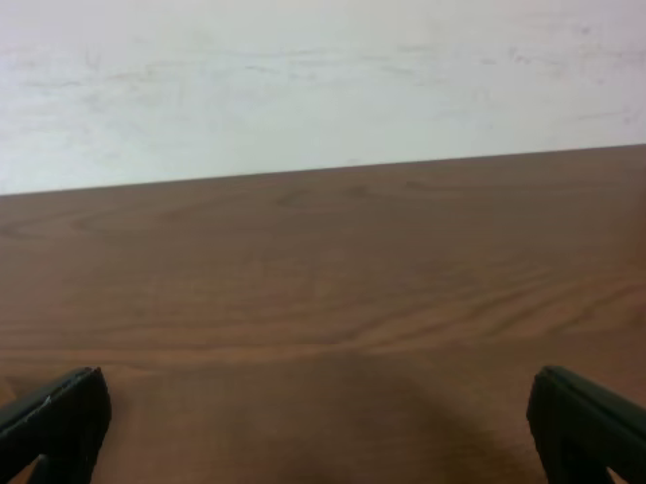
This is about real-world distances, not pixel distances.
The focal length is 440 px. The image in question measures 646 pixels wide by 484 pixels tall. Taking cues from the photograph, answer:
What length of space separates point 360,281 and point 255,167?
0.897 ft

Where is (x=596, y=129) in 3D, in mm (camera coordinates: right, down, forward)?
(398, -163, 634)

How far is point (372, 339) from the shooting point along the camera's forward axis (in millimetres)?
335

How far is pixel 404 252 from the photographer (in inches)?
17.16

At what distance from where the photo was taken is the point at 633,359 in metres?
0.308

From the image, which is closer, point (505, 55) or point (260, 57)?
point (260, 57)

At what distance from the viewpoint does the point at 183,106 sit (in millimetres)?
534

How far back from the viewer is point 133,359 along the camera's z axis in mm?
327

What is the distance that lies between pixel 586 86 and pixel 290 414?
59.3 centimetres

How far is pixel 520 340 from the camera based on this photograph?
1.076 ft

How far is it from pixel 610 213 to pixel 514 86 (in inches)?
8.38

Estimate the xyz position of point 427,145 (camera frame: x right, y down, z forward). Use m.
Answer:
(0.146, -0.135, 0.615)

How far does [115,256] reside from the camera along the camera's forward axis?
0.448 meters

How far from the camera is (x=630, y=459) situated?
0.068 meters

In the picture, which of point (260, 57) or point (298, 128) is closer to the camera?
point (260, 57)

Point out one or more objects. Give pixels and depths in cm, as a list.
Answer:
- white wall (292, 81): 54.3 cm

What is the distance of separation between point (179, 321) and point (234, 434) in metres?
0.123

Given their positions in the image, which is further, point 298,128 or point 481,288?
point 298,128
